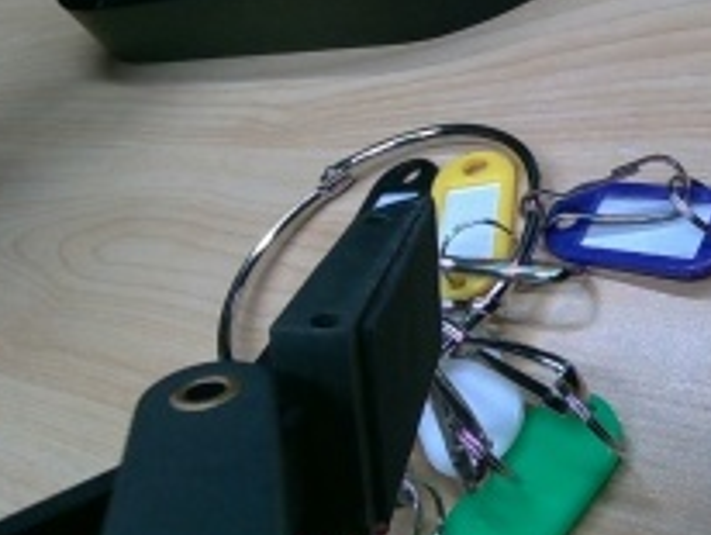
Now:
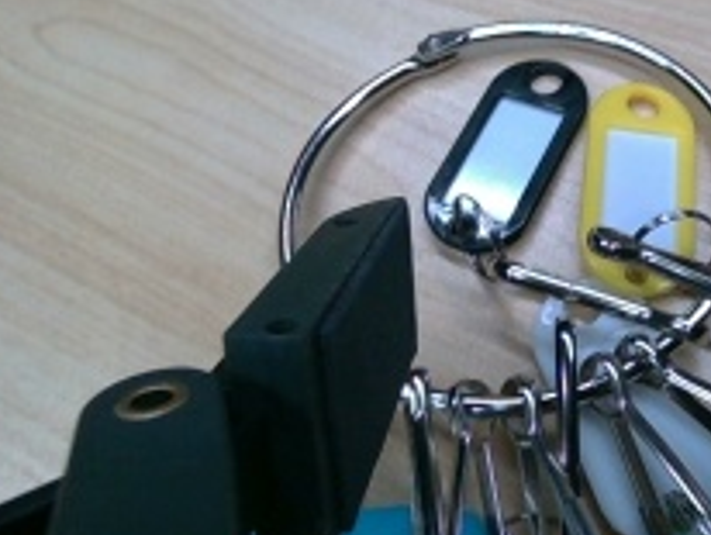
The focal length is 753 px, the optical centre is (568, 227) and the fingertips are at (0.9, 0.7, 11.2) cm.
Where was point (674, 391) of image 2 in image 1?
[481, 356]
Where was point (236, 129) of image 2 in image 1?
[209, 274]
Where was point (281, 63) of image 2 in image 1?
[243, 222]
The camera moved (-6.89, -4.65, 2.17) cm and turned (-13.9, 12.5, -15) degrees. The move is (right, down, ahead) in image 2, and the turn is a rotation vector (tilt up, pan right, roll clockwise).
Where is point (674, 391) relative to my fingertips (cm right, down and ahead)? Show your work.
In image 1: (481, 356)
Lens distortion: small
Corrected for the turn = (481, 356) rotated by (13.9, -12.5, 15) degrees = (302, 125)
Shift in x = 302 - 674 = -372 px
Pixels from centre = 302 - 568 = -266 px
Depth = (focal length * move right - pixels from centre * move ahead) / shift = (753 * (-6.89) - (-266) * 2.17) / (-372) = (-5188.17 - (-577.22)) / (-372) = -4610.95 / (-372) = 12.4 cm
Right of the camera = (x - centre x) * depth / focal length = (674 - 568) * 12.4 / 753 = 1.7 cm
Down from the camera = (y - centre y) * depth / focal length = (391 - 227) * 12.4 / 753 = 2.7 cm
From the fingertips = (right, down, depth) - fingertips = (1.7, 2.7, 12.4) - (0.9, 0.7, 11.2) = (0.8, 2.0, 1.2) cm
Between the fingers? no
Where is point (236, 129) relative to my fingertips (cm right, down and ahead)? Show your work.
In image 1: (209, 274)
Lens distortion: small
Corrected for the turn = (209, 274) rotated by (13.9, -12.5, 15) degrees = (-9, -53)
Shift in x = -9 - 236 = -245 px
Pixels from centre = -9 - 568 = -577 px
Depth = (focal length * move right - pixels from centre * move ahead) / shift = (753 * (-6.89) - (-577) * 2.17) / (-245) = (-5188.17 - (-1252.09)) / (-245) = -3936.08 / (-245) = 16.1 cm
Right of the camera = (x - centre x) * depth / focal length = (236 - 568) * 16.1 / 753 = -7.1 cm
Down from the camera = (y - centre y) * depth / focal length = (129 - 227) * 16.1 / 753 = -2.1 cm
From the fingertips = (right, down, depth) - fingertips = (-7.1, -2.1, 16.1) - (0.9, 0.7, 11.2) = (-8.0, -2.8, 4.9) cm
Between the fingers? no
